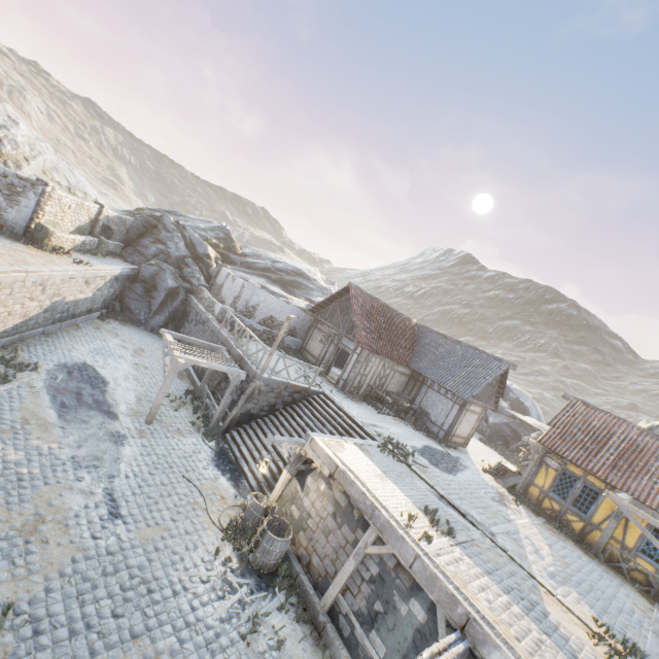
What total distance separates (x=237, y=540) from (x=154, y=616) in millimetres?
2707

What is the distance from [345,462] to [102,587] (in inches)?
255

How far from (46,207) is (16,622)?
1851 centimetres

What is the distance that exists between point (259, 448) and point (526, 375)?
7699cm

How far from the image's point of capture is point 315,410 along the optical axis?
16.3m

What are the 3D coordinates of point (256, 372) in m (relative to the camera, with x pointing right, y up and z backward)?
(-3.32, -1.96, -15.09)

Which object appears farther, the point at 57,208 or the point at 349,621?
the point at 57,208

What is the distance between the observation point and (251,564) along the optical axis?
9.32 m

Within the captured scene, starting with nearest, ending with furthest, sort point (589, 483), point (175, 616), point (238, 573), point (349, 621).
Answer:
1. point (175, 616)
2. point (349, 621)
3. point (238, 573)
4. point (589, 483)

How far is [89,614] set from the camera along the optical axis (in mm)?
6500

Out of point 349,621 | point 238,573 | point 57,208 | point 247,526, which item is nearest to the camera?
point 349,621

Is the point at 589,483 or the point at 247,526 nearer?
the point at 247,526

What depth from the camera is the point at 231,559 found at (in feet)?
29.7

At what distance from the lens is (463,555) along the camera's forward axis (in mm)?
8750

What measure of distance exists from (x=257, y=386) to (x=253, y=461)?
3.21 metres

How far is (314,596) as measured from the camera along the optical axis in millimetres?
8906

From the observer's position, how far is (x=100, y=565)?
743 cm

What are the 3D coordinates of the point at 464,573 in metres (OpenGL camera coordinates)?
(3.29, -5.92, -8.01)

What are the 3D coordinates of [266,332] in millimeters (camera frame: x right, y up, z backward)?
(-4222, -172, -21969)

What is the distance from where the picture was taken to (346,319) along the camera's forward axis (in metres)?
20.6

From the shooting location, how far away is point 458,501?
1212cm

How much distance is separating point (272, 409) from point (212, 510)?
5880 mm
